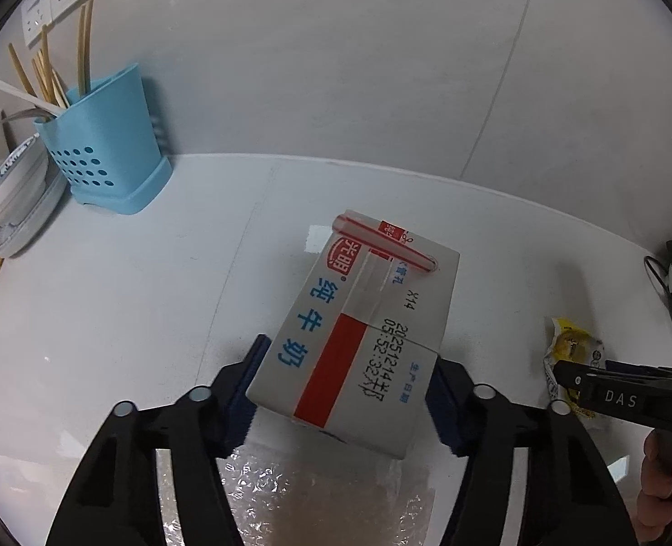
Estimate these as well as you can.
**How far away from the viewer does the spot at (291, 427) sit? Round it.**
Approximately 14 cm.

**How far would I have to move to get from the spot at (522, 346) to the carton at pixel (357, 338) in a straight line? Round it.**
Approximately 18 cm.

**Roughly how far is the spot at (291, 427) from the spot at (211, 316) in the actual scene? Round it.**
Approximately 9 cm.

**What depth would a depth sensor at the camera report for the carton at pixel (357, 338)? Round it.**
Approximately 7 cm.

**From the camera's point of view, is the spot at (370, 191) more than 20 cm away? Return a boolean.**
True

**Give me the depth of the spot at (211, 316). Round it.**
Approximately 17 cm.

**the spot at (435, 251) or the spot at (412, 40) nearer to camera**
The spot at (435, 251).

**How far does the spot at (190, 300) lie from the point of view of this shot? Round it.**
Approximately 18 cm.

